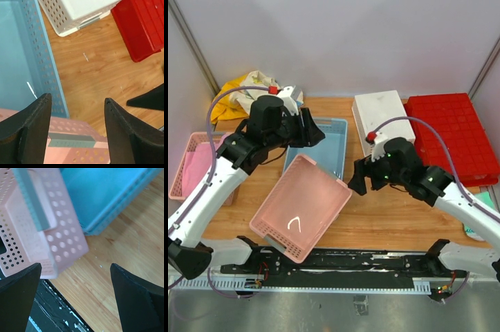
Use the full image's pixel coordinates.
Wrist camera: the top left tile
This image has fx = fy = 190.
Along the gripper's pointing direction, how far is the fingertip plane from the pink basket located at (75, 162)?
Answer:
The pink basket located at (75, 162): 0.027m.
